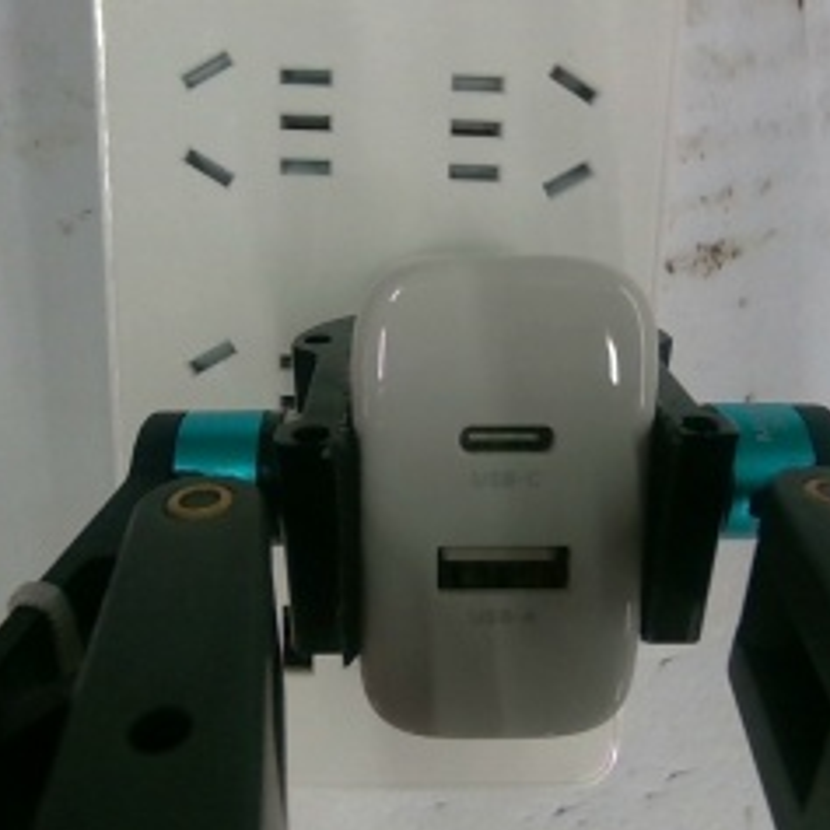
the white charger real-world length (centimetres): 6.0
